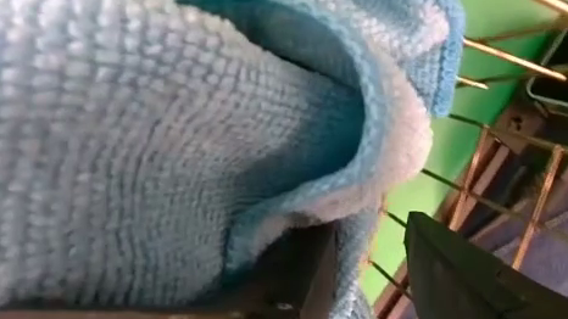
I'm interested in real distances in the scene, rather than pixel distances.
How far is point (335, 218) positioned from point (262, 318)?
0.052 meters

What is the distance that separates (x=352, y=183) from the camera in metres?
0.079

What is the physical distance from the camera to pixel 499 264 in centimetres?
6.9

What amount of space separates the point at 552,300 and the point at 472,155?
135mm

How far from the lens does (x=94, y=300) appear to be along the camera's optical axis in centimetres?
6.8

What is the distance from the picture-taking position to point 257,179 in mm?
85

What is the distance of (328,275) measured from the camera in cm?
8.5

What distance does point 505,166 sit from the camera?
7.14 inches

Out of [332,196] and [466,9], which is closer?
[332,196]

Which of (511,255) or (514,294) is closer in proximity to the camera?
(514,294)

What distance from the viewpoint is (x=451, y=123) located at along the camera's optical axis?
17.2 centimetres

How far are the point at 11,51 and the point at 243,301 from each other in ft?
0.148

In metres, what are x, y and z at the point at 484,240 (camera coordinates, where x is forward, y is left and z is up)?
(0.185, -0.099, -0.040)

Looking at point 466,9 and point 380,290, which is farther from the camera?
point 380,290

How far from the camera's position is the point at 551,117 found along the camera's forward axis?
0.160 m

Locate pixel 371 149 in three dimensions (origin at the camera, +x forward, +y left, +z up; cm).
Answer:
(7.8, -1.8, 0.2)
